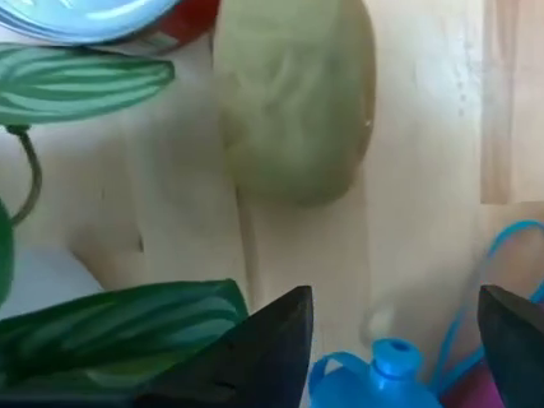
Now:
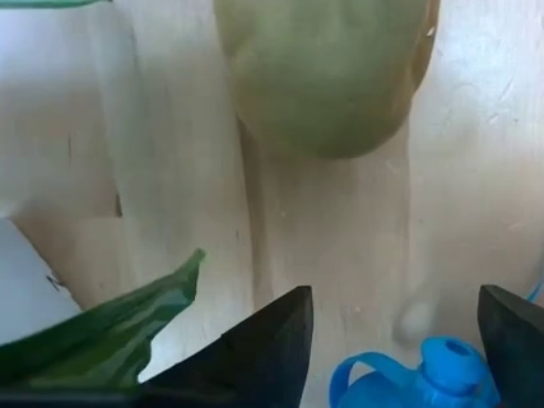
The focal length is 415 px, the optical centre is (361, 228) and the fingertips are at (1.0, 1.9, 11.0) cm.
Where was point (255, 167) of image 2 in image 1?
[247, 211]
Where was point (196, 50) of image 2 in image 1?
[201, 127]
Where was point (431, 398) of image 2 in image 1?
[380, 383]
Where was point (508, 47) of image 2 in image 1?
[438, 116]
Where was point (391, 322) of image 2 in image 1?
[358, 327]
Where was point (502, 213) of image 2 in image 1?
[440, 241]
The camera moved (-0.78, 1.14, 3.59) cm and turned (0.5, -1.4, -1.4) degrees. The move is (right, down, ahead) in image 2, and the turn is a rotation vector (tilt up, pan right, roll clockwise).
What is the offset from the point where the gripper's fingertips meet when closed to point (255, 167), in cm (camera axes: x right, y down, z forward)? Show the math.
In image 1: (247, 211)
Lens distortion: small
Corrected for the turn = (247, 211) rotated by (-0.5, 1.4, 1.4) degrees = (258, 212)
Shift in y = 212 - 167 = 45 px
Pixels from centre = 212 - 228 = -16 px
Depth = (focal length * move down - pixels from centre * move ahead) / shift = (415 * 1.14 - (-16) * 3.59) / 45 = (473.1 - (-57.44)) / 45 = 530.54 / 45 = 11.8 cm
Right of the camera = (x - centre x) * depth / focal length = (255 - 361) * 11.8 / 415 = -3.0 cm
Down from the camera = (y - centre y) * depth / focal length = (167 - 228) * 11.8 / 415 = -1.7 cm
From the fingertips = (right, down, depth) - fingertips = (-3.0, -1.7, 11.8) - (1.0, 1.9, 11.0) = (-4.0, -3.6, 0.8) cm
Between the fingers? no
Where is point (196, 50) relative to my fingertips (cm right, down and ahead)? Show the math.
In image 1: (201, 127)
Lens distortion: small
Corrected for the turn = (201, 127) rotated by (-0.5, 1.4, 1.4) degrees = (215, 128)
Shift in y = 128 - 50 = 78 px
Pixels from centre = 128 - 228 = -100 px
Depth = (focal length * move down - pixels from centre * move ahead) / shift = (415 * 1.14 - (-100) * 3.59) / 78 = (473.1 - (-359)) / 78 = 832.1 / 78 = 10.7 cm
Right of the camera = (x - centre x) * depth / focal length = (196 - 361) * 10.7 / 415 = -4.3 cm
Down from the camera = (y - centre y) * depth / focal length = (50 - 228) * 10.7 / 415 = -4.6 cm
From the fingertips = (right, down, depth) - fingertips = (-4.3, -4.6, 10.7) - (1.0, 1.9, 11.0) = (-5.3, -6.5, -0.3) cm
Between the fingers? no
